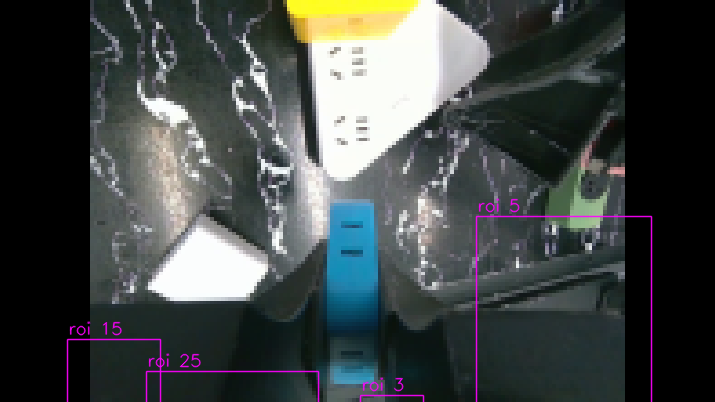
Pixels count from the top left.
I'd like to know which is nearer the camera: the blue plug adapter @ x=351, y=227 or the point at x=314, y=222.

the blue plug adapter @ x=351, y=227

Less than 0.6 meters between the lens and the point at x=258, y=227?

yes

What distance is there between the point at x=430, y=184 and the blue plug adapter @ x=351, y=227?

0.178 meters

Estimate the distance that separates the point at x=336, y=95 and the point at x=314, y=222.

0.101 meters

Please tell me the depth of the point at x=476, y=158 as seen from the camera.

0.292 meters

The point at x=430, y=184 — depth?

0.285 meters

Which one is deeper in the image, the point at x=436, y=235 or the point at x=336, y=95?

the point at x=436, y=235

